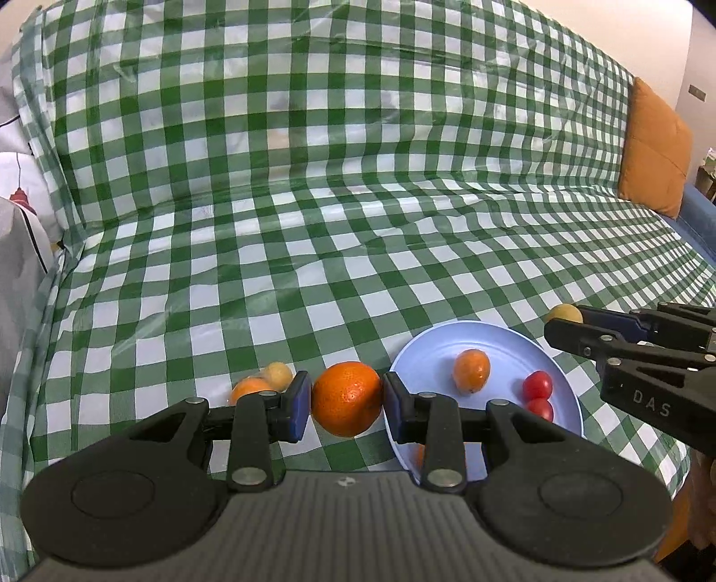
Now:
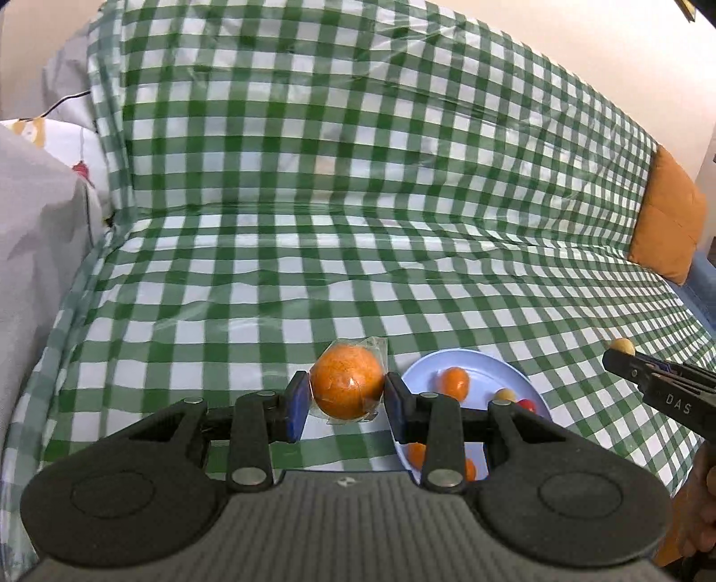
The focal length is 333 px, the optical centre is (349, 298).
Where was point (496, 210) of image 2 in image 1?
[474, 159]
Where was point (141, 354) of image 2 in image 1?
[103, 384]
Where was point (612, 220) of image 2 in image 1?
[597, 158]
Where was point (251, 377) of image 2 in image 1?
[219, 391]
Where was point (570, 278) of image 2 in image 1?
[564, 223]
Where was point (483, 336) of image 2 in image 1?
[480, 301]
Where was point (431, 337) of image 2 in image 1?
[421, 311]
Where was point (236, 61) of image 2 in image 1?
[164, 47]
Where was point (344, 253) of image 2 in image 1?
[311, 231]
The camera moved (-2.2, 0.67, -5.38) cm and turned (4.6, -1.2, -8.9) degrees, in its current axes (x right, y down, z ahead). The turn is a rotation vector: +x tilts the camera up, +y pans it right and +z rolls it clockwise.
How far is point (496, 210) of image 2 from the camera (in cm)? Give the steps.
Same point in image 1: (474, 159)
Lens distortion: too large to triangulate
Estimated depth ≈ 66.1 cm
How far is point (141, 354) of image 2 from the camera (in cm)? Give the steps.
Same point in image 1: (103, 384)
Lens distortion: too large to triangulate
Estimated depth ≈ 30.1 cm
